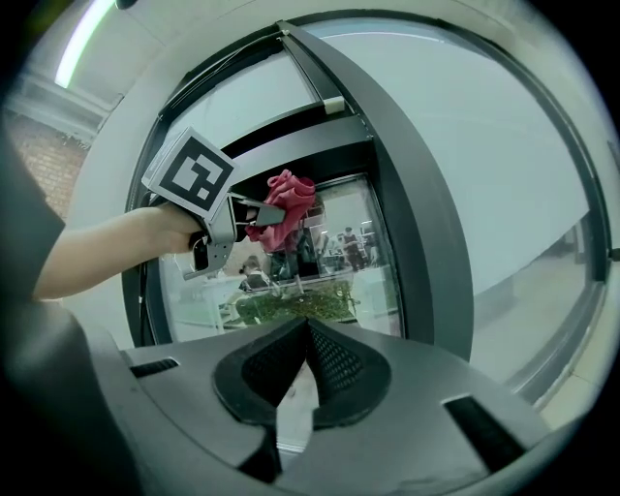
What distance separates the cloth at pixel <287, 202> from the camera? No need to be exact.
Maybe 226 millimetres.

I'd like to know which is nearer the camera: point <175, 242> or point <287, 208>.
Point <175, 242> is closer.

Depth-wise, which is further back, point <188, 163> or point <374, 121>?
Point <374, 121>, I'd say.

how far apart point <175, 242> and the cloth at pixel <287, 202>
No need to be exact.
Around 163 millimetres.

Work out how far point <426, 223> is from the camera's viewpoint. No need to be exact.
Looks like 126 millimetres.

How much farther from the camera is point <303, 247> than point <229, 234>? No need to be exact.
My estimate is 160 millimetres.

